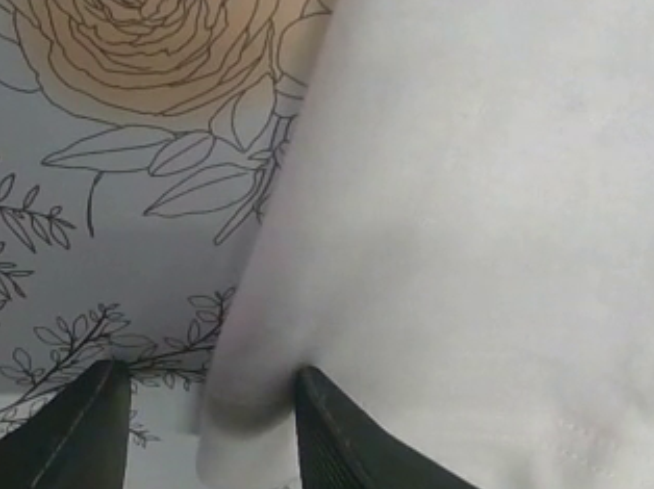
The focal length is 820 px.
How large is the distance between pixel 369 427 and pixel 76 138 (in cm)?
5.8

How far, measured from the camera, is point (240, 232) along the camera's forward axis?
130 mm

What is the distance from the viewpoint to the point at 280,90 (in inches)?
4.57

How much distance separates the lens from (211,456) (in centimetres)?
16.1

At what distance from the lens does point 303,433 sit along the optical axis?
0.132 m

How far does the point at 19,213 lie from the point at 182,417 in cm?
5.5

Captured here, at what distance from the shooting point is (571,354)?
156 mm

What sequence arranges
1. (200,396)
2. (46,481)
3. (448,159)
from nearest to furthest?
(46,481) < (448,159) < (200,396)

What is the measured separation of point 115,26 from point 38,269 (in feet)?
0.143

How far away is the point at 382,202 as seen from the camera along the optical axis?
0.427 feet

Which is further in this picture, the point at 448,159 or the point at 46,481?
the point at 448,159

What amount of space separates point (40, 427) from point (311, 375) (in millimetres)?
48

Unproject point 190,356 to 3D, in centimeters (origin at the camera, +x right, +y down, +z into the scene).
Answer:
(-2.5, 2.0, 14.6)

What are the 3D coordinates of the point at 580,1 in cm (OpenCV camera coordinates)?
(3.3, -3.2, 11.6)

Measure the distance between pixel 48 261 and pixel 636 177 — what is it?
94 millimetres

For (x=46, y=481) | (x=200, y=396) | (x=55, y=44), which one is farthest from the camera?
(x=200, y=396)

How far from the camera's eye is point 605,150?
0.432ft

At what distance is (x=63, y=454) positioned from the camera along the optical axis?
0.306 feet

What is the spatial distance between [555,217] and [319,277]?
0.039 metres

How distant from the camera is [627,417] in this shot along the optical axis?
16.7cm

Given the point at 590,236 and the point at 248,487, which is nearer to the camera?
the point at 590,236

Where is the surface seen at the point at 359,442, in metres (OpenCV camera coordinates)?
(0.004, 0.025, 0.104)

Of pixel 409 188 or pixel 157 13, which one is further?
pixel 409 188
